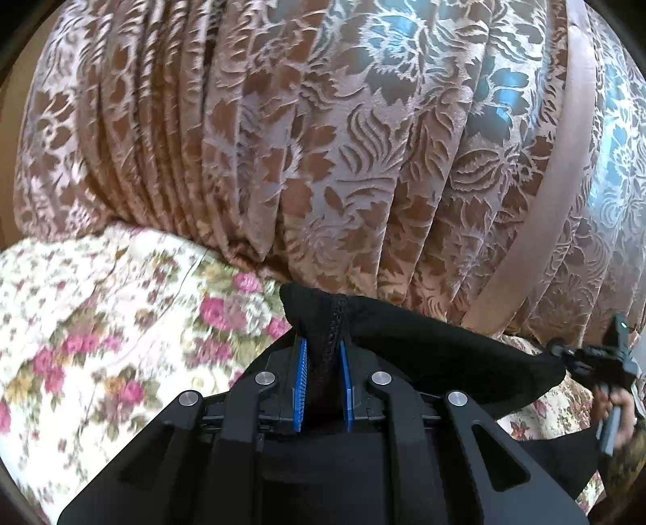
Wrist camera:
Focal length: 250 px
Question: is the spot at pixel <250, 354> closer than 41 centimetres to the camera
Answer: Yes.

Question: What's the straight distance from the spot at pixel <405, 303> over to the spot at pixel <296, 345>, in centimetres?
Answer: 43.8 centimetres or so.

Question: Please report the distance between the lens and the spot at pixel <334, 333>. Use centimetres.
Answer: About 10.4 centimetres.

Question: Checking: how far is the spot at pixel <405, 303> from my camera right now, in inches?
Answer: I'd say 19.5 inches.

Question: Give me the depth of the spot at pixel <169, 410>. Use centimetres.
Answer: Roughly 5.7 centimetres from the viewpoint.

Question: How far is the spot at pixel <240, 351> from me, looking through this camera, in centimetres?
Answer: About 29.6 centimetres from the camera.

